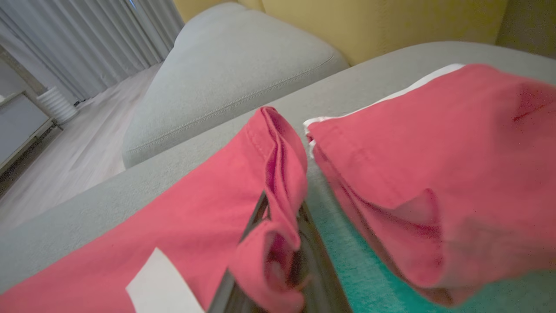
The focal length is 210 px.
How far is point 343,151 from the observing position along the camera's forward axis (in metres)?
0.126

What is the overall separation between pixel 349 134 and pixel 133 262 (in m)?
0.159

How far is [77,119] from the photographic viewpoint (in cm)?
238.6

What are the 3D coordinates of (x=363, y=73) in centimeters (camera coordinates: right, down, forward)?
(11.6, -13.6, 28.8)

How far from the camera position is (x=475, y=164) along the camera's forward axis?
0.277 feet

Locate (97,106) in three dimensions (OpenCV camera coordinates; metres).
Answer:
(-2.098, -0.780, 2.417)

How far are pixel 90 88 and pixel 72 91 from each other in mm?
248

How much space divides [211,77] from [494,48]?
0.502m

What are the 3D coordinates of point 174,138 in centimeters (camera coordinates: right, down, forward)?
(-21.7, -7.5, 44.7)

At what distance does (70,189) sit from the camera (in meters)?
1.210

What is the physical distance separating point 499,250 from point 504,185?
0.024 m

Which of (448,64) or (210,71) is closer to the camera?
(448,64)

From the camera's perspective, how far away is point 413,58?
0.282 m

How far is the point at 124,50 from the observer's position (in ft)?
9.227

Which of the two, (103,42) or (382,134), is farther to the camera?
(103,42)

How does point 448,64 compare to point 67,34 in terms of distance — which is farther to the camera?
point 67,34

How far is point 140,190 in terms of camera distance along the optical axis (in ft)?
0.797

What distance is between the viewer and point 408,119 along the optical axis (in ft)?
0.428

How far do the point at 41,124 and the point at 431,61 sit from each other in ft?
10.321

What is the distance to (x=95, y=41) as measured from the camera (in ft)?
8.758

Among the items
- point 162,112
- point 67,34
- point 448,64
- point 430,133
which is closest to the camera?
point 430,133

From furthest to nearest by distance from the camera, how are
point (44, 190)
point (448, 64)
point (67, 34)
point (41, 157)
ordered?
1. point (67, 34)
2. point (41, 157)
3. point (44, 190)
4. point (448, 64)
